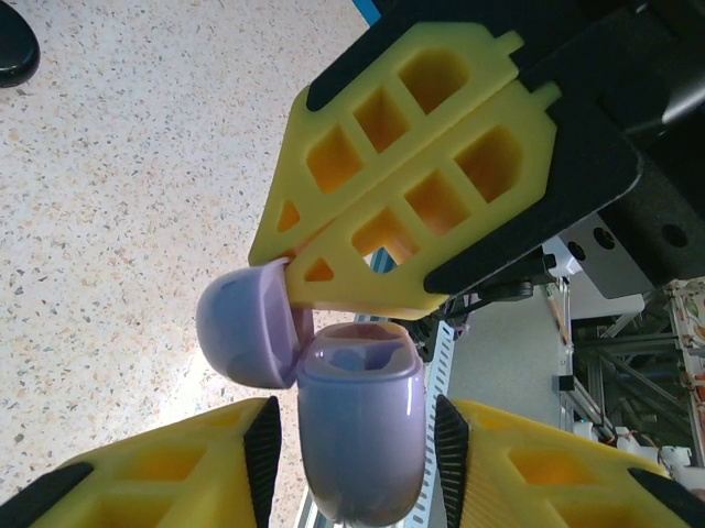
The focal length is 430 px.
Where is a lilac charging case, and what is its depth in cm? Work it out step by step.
Position in the image: (376, 413)
Edges: (300, 428), (424, 421)
Apparent span = √((424 - 300)² + (428 - 421)²) = 124 px
Physical span ≈ 2.0 cm
Depth = focal length · physical span / apparent span = 430 · 2.0 / 124 = 6.9 cm
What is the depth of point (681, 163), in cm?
8.6
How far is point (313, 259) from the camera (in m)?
0.08
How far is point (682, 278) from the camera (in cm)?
9.9
